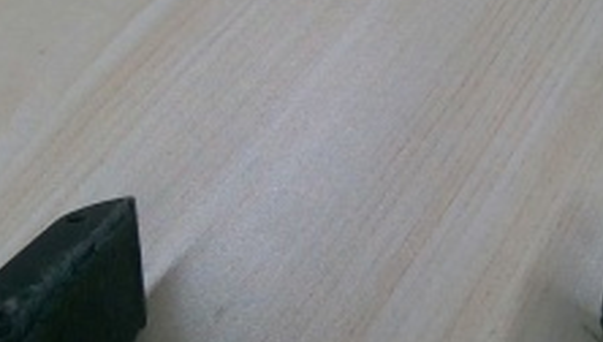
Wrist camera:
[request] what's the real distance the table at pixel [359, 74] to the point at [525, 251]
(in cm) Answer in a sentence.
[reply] distance from the table at pixel [359, 74] to the point at [525, 251] is roughly 5.2 cm
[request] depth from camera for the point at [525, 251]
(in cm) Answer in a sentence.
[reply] The photo places the point at [525, 251] at a depth of 10.9 cm.
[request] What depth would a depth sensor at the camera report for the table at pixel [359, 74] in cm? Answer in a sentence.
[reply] Measured from the camera, the table at pixel [359, 74] is 13.1 cm away.
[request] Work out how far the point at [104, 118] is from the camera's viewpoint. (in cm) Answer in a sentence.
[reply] The camera is separated from the point at [104, 118] by 12.7 cm.
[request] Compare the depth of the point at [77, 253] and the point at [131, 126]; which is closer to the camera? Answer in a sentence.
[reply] Comparing how far the point at [77, 253] and the point at [131, 126] are from the camera, the nearer is the point at [77, 253].
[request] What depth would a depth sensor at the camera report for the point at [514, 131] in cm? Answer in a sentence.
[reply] The estimated depth of the point at [514, 131] from the camera is 12.3 cm.
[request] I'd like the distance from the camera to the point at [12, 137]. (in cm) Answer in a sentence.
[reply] The distance from the camera to the point at [12, 137] is 12.5 cm.
